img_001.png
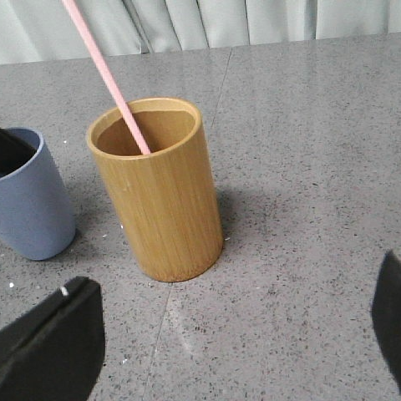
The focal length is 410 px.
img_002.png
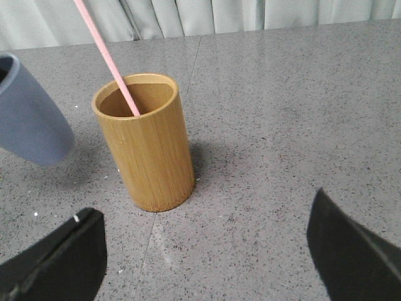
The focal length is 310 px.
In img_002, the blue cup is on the left.
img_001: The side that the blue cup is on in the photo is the left.
